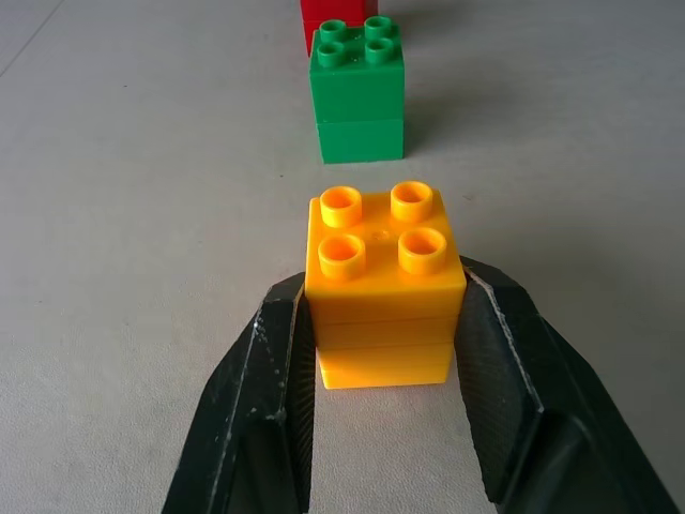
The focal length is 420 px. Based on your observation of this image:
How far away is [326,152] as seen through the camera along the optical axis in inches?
6.13

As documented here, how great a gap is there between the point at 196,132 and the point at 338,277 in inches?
4.91

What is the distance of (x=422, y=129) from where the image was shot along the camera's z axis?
0.167m

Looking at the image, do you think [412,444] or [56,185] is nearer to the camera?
[412,444]

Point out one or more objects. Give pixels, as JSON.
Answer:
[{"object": "red cube", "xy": [339, 14]}]

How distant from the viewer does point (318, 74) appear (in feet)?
0.439

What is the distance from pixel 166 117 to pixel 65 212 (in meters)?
0.060

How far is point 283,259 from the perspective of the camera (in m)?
0.131

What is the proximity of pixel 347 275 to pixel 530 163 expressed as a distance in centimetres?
10.0

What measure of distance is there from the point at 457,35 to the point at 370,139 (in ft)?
0.309

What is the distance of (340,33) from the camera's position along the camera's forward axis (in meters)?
0.139

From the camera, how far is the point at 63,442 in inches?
4.12

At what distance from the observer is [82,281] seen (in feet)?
0.443

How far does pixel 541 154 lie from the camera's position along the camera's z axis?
0.496 feet

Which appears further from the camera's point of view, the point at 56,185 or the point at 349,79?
the point at 56,185

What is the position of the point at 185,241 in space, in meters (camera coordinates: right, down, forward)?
(-0.052, -0.006, 0.141)

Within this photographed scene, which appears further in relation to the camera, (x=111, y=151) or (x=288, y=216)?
(x=111, y=151)

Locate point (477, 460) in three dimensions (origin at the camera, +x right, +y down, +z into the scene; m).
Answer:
(0.029, 0.043, 0.089)
